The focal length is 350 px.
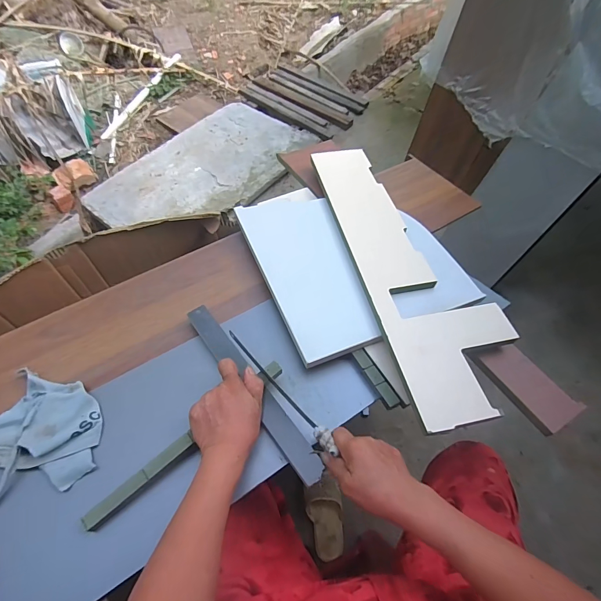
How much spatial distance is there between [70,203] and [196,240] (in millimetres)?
1196

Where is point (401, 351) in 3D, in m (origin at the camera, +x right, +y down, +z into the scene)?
(0.141, 0.071, 0.496)

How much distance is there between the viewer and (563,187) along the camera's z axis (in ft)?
3.231

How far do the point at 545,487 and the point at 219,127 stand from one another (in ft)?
6.354

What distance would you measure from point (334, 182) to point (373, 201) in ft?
0.300

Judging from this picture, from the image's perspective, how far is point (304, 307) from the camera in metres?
0.562

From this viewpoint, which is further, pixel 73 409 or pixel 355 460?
pixel 73 409

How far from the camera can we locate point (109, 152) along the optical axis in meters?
1.783

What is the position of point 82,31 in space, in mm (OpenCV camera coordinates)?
(-1306, -1612, 2123)

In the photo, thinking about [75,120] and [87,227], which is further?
[75,120]

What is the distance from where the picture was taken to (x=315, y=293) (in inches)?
22.89

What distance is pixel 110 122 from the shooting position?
1907 millimetres

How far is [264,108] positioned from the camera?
197.4cm

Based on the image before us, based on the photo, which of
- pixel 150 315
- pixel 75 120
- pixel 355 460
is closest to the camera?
pixel 355 460

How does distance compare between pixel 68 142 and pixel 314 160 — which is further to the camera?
pixel 68 142

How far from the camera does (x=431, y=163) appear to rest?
1531mm

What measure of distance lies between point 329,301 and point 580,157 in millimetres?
860

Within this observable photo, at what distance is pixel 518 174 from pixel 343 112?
46.01 inches

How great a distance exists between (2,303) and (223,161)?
120.0 cm

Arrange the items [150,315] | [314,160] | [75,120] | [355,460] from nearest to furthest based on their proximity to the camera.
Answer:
1. [355,460]
2. [150,315]
3. [314,160]
4. [75,120]

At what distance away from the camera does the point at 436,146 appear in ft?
4.887

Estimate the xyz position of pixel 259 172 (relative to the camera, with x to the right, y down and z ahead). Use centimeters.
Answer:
(-18.5, -58.1, 160.2)

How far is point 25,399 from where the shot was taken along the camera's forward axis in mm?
478
